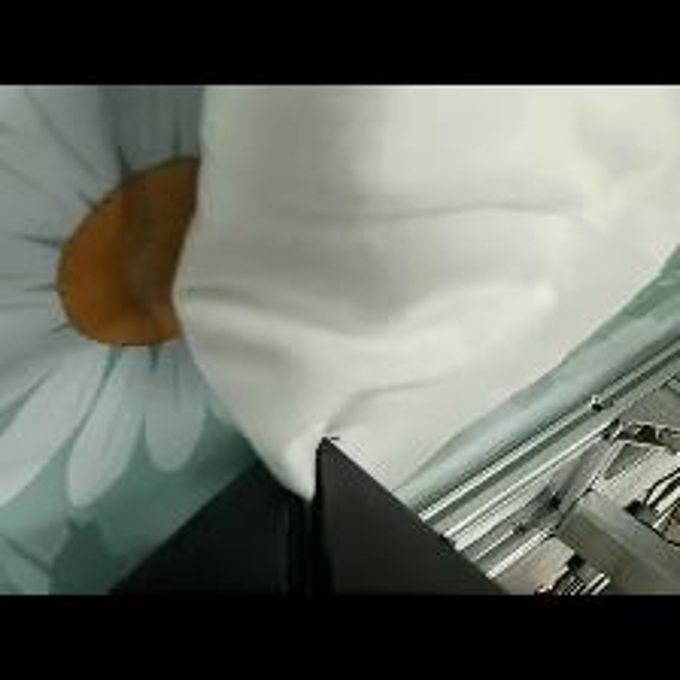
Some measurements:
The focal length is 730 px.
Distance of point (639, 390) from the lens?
About 14.1 in
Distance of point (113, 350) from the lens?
About 5.5 in
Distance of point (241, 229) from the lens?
About 5.3 in
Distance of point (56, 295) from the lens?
About 4.8 in
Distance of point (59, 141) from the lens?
About 4.2 in
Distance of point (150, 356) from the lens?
About 5.7 in
